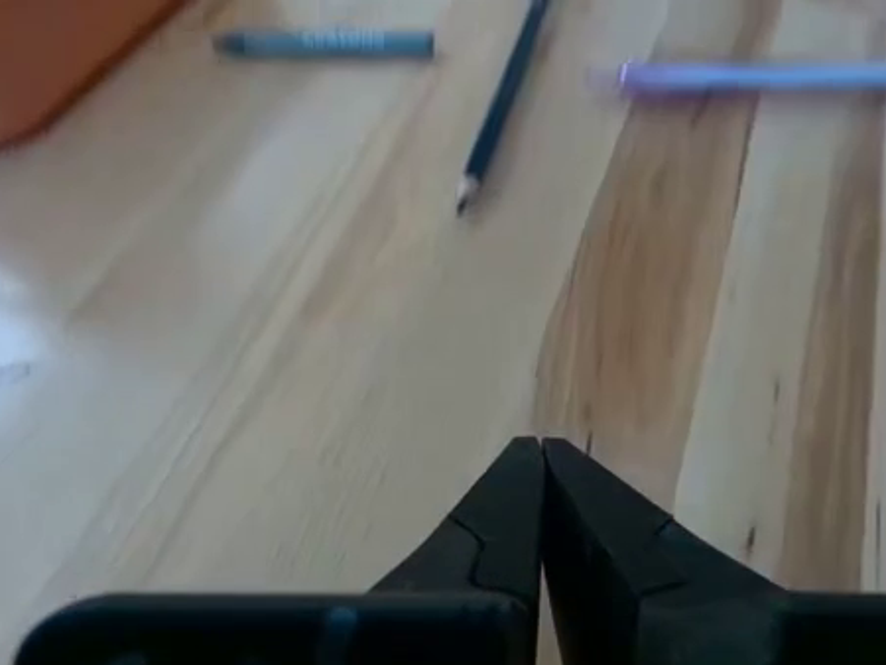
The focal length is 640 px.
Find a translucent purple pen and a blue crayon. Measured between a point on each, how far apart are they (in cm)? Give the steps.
Translucent purple pen: pixel (658, 79), depth ≈ 23.7 cm
Blue crayon: pixel (247, 42), depth ≈ 25.2 cm
Difference in the image plane ≈ 16.1 cm
Depth difference = 25.2 - 23.7 = 1.5 cm
Total distance = sqrt(difference in the image plane^2 + depth difference^2) = sqrt(16.1^2 + 1.5^2) = 16.2 cm
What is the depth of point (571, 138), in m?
0.222
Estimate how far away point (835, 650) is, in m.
0.035
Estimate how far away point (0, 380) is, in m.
0.173
